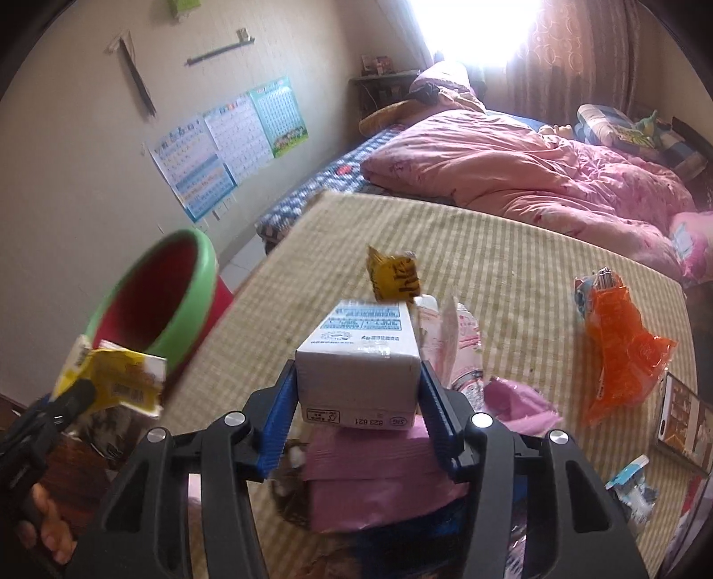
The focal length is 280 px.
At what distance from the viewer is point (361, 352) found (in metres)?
0.110

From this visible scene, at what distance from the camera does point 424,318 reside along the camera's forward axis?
0.195 m

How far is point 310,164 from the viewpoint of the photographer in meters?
2.091

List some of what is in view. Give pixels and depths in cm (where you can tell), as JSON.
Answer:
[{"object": "orange bag", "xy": [624, 348]}, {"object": "bin", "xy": [152, 303], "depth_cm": 36.4}, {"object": "checked mat", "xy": [490, 250], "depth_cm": 25.9}, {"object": "small yellow packet", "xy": [395, 276], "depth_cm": 21.4}, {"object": "white carton", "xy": [361, 356], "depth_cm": 10.9}, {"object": "phone", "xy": [682, 419]}]

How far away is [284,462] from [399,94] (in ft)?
9.791

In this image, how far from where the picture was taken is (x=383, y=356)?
0.108 m

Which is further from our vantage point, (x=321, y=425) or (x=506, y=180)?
(x=506, y=180)

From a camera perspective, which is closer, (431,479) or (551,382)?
(431,479)

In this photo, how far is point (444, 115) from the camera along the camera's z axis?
1035mm

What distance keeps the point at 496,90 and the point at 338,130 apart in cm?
155.2

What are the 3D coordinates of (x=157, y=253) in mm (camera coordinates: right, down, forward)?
(-312, -73, 339)

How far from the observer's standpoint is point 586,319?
0.539 ft

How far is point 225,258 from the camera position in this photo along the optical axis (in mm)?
1721

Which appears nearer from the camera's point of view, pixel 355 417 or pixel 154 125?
pixel 355 417

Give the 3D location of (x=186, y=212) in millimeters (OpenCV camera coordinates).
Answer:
(-1032, -535, 1361)

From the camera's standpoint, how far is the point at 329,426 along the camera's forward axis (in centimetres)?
12.5

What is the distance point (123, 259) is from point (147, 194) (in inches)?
15.25

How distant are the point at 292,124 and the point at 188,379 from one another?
2.140 m
